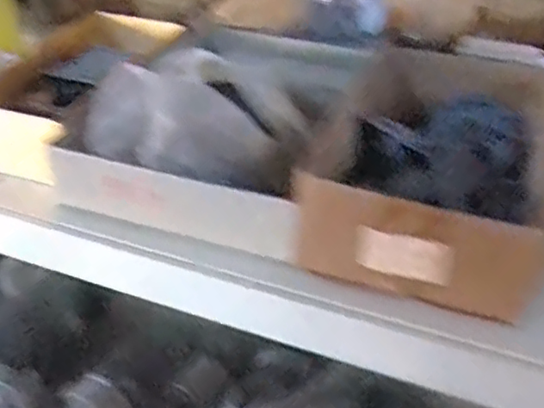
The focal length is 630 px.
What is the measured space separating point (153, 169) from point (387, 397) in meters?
0.411

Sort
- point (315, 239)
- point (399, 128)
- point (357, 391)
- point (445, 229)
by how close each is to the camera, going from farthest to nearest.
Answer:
point (357, 391), point (399, 128), point (315, 239), point (445, 229)

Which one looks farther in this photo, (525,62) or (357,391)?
(357,391)

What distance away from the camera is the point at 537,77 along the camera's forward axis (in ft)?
2.084

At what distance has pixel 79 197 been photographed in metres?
0.576

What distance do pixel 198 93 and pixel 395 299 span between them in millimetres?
246

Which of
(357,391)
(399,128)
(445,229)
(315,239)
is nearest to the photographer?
(445,229)

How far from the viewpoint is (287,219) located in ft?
1.658

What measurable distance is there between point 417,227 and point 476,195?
0.525 ft

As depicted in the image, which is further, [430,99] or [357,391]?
[357,391]

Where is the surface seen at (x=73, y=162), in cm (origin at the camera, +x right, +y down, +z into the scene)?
(-17.9, -3.8, 56.4)

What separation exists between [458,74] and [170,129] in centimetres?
31.2

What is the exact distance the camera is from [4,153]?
0.665 m

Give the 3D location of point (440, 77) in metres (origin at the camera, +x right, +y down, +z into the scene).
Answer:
(0.175, -0.131, 0.652)

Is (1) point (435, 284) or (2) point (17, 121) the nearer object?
(1) point (435, 284)

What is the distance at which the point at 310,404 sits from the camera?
0.725m

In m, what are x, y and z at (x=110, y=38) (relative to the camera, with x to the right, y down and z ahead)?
(-0.190, -0.195, 0.738)

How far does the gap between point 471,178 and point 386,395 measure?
0.297m

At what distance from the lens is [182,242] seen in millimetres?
532

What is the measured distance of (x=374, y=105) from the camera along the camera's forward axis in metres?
0.614

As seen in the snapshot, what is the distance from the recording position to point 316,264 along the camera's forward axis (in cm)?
51.8

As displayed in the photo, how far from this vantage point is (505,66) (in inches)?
25.26
